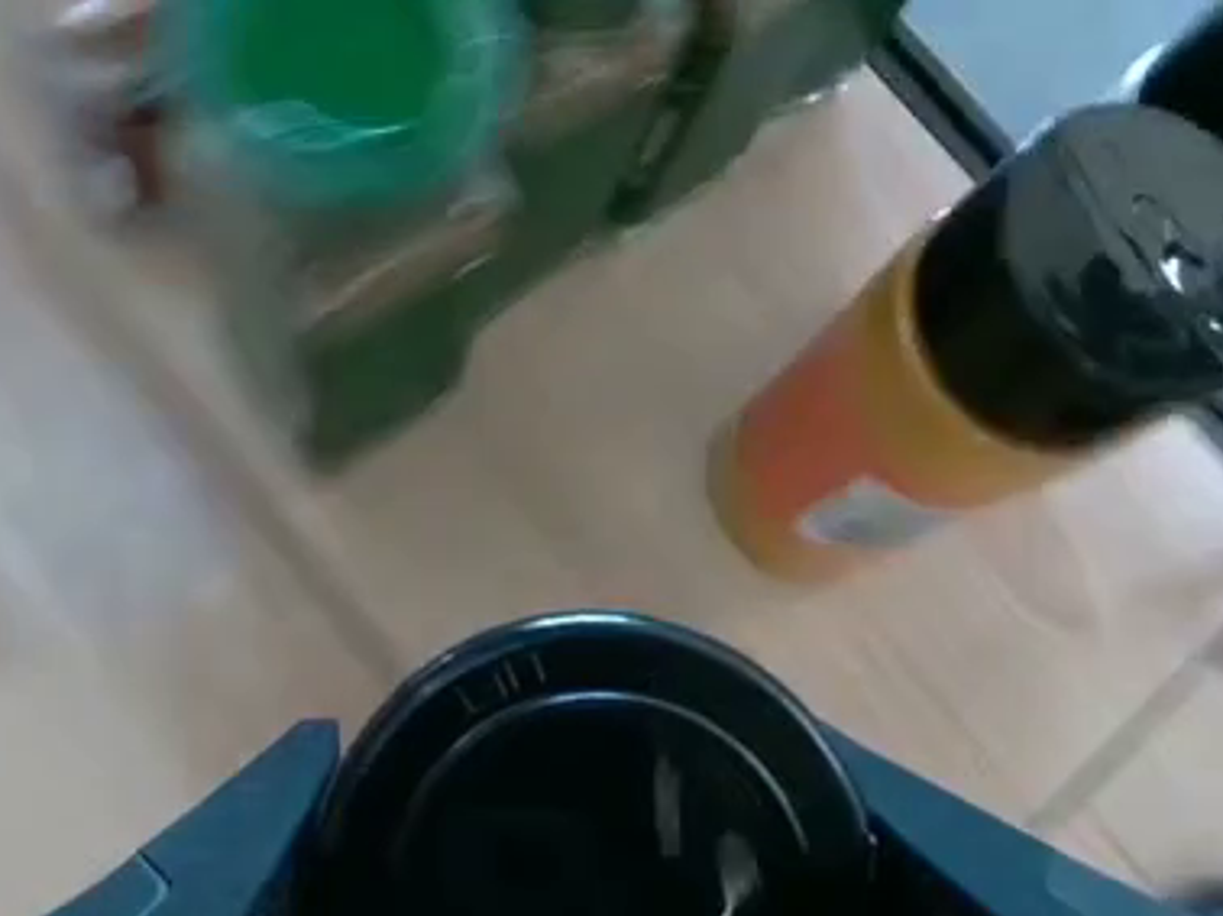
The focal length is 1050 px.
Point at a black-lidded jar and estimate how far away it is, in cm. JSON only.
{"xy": [583, 882], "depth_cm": 8.3}
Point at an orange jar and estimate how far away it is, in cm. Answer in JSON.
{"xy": [933, 390], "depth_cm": 16.6}
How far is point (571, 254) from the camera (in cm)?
23.8
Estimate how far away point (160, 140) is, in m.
0.217
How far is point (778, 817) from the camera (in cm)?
8.1
